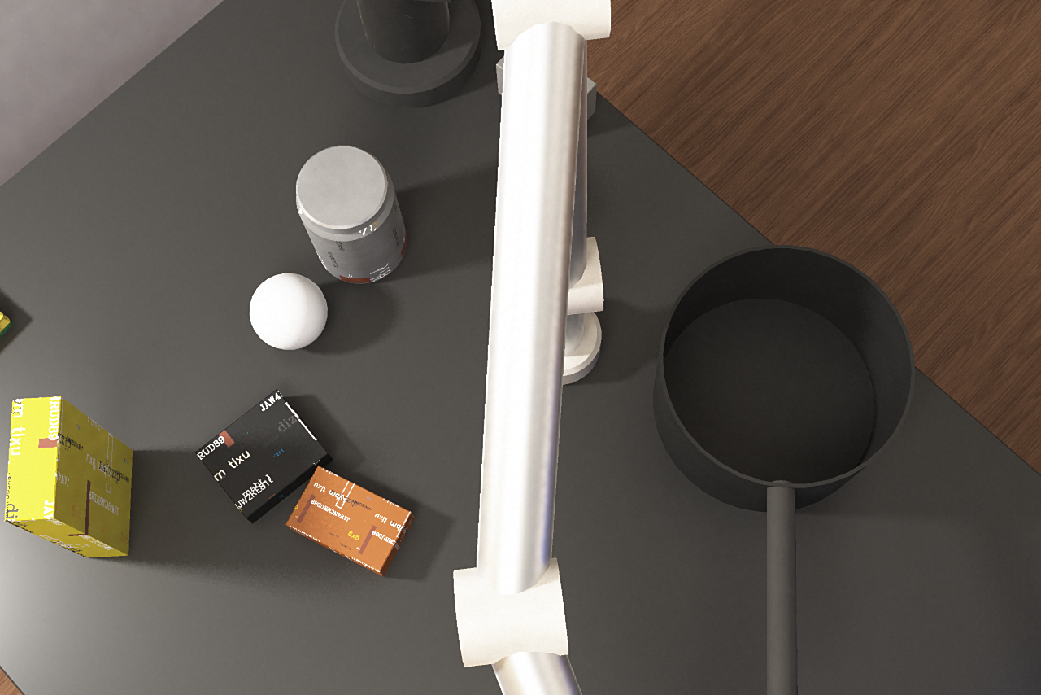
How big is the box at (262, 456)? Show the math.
Actual size ≈ 8.6 cm
Edges: (222, 488), (304, 424)
Apparent size = √((304 - 222)² + (488 - 424)²) = 104 px
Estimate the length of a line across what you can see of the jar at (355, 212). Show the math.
Actual size ≈ 7.8 cm
Edges: (306, 229), (396, 199)
Apparent size = √((396 - 306)² + (229 - 199)²) = 95 px
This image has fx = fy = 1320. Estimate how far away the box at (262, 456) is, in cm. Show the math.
Distance = focal length · actual size / apparent size = 1320 · 8.6 / 104 = 109.2 cm
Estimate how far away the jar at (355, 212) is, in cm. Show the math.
Distance = focal length · actual size / apparent size = 1320 · 7.8 / 95 = 108.4 cm
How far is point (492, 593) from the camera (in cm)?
75.7
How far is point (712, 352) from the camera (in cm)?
115.3
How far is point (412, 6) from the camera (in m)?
1.127
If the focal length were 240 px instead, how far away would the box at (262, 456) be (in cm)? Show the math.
Distance = focal length · actual size / apparent size = 240 · 8.6 / 104 = 19.8 cm
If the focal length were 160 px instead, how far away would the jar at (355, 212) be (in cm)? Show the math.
Distance = focal length · actual size / apparent size = 160 · 7.8 / 95 = 13.1 cm
